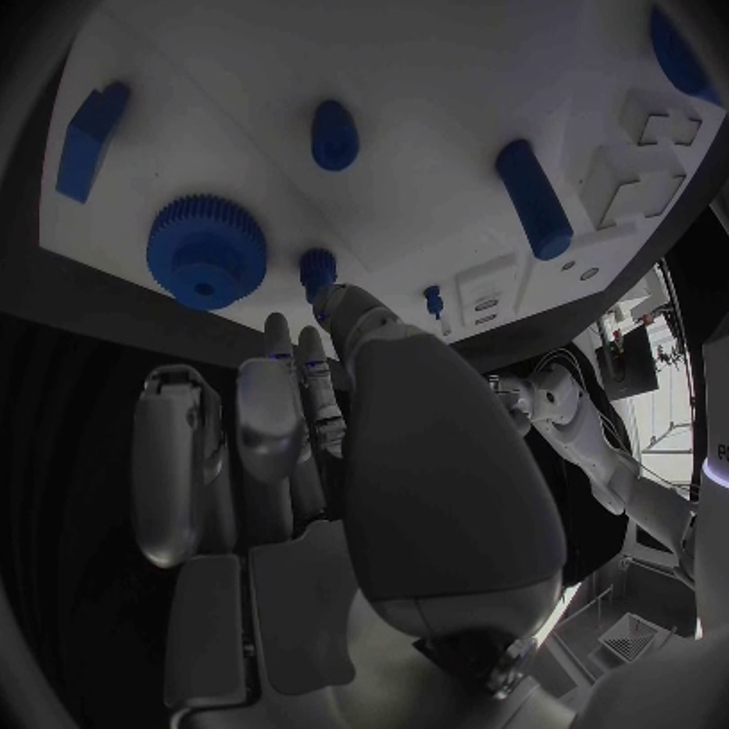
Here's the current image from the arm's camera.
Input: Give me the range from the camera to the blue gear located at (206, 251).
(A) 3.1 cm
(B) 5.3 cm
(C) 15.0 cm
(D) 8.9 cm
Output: D
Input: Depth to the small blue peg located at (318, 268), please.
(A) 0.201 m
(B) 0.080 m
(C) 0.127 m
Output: C
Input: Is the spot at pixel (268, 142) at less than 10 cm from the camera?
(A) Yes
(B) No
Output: A
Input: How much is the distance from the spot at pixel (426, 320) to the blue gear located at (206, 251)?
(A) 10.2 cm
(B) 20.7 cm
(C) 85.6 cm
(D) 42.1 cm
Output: B
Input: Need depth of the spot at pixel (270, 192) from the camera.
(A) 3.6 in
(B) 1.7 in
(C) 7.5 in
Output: A
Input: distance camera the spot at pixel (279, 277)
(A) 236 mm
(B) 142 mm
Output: B
